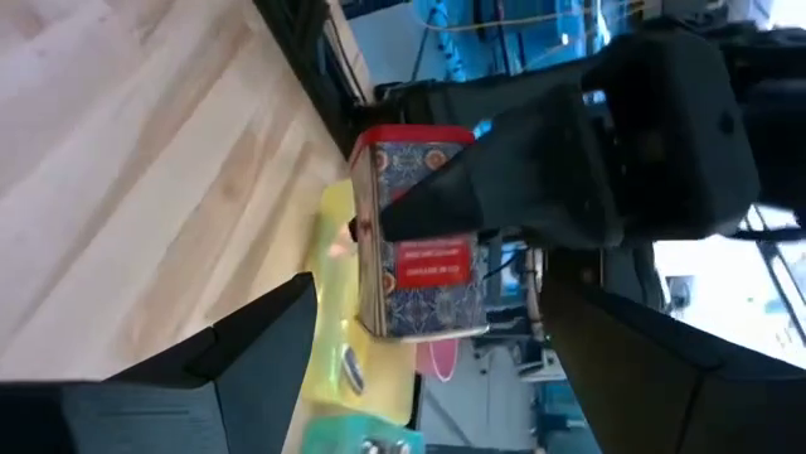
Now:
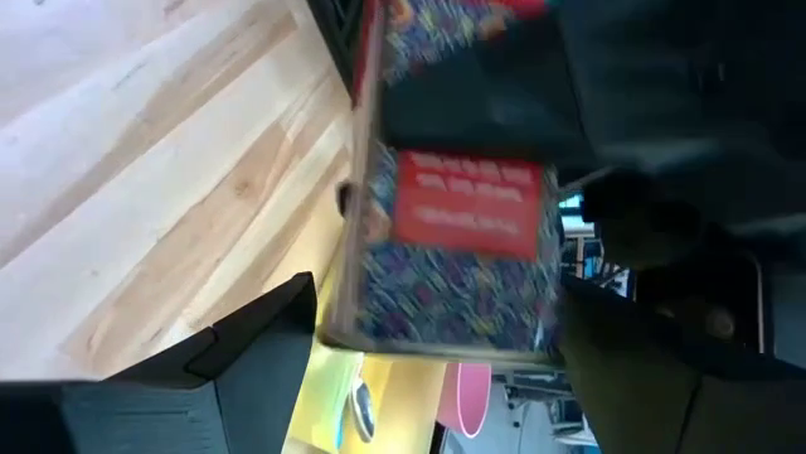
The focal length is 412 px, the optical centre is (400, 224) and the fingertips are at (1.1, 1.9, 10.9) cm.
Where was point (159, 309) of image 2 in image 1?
[177, 307]
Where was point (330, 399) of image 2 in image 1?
[328, 364]
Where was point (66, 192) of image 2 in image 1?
[90, 216]
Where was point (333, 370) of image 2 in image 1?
[328, 340]
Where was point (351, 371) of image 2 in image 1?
[340, 337]
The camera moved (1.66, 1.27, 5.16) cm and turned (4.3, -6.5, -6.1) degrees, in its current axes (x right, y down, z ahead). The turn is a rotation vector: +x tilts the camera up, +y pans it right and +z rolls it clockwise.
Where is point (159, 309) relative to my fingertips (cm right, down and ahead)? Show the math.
Same point in image 1: (177, 307)
Lens distortion: small
Without the rotation = (177, 307) rotated by (-4.3, 6.5, 6.1) degrees = (223, 313)
Parallax in x = 223 - 159 = 64 px
Pixels from centre = 223 - 400 = -177 px
Depth = (focal length · move right - pixels from centre · move ahead) / parallax = (412 · 1.66 - (-177) · 5.16) / 64 = (683.92 - (-913.32)) / 64 = 1597.24 / 64 = 25.0 cm
Right of the camera ≈ -14.8 cm
Down from the camera ≈ 5.2 cm
From the fingertips = (right, down, depth) - fingertips = (-14.8, 5.2, 25.0) - (1.1, 1.9, 10.9) = (-15.9, 3.3, 14.1) cm
If I closed now, would that point be between the fingertips? no
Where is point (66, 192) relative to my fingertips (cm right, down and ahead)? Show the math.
Same point in image 1: (90, 216)
Lens distortion: small
Without the rotation = (90, 216) rotated by (-4.3, 6.5, 6.1) degrees = (159, 218)
Parallax in x = 159 - 66 = 93 px
Pixels from centre = 159 - 400 = -241 px
Depth = (focal length · move right - pixels from centre · move ahead) / parallax = (412 · 1.66 - (-241) · 5.16) / 93 = (683.92 - (-1243.56)) / 93 = 1927.48 / 93 = 20.7 cm
Right of the camera ≈ -17.1 cm
Down from the camera ≈ -1.6 cm
From the fingertips = (right, down, depth) - fingertips = (-17.1, -1.6, 20.7) - (1.1, 1.9, 10.9) = (-18.2, -3.5, 9.8) cm
If I closed now, would that point be between the fingertips? no
